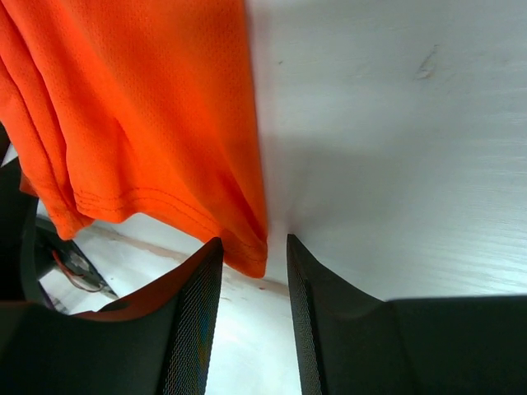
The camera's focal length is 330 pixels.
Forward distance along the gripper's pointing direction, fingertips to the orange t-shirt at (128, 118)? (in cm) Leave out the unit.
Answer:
4.2
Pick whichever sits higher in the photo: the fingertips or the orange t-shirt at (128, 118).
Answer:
the orange t-shirt at (128, 118)
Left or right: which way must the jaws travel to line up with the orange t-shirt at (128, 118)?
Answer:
left
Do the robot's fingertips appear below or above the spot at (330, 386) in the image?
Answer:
above
